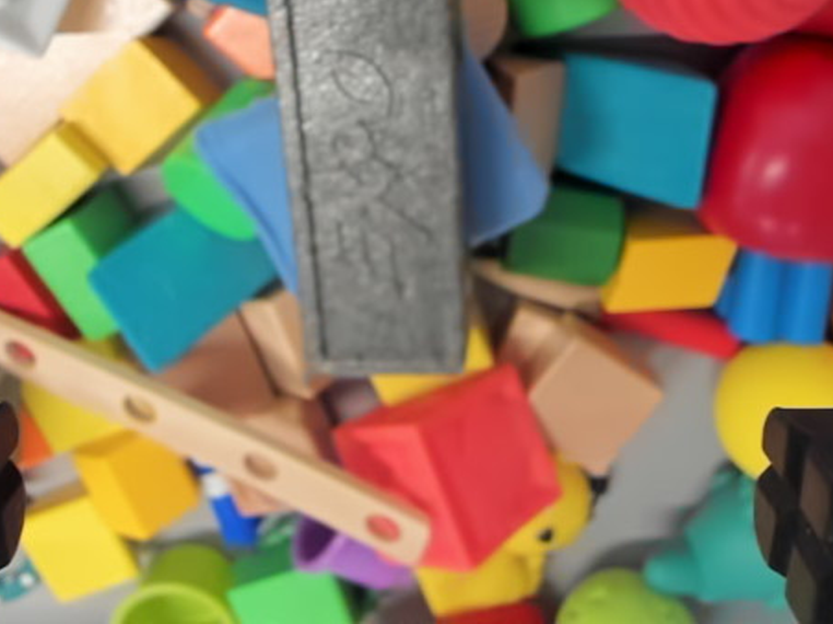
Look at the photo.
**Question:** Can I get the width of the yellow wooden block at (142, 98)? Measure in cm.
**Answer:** Just about 4.8 centimetres.

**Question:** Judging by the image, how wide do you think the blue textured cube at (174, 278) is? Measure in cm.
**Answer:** I'd say 5.0 centimetres.

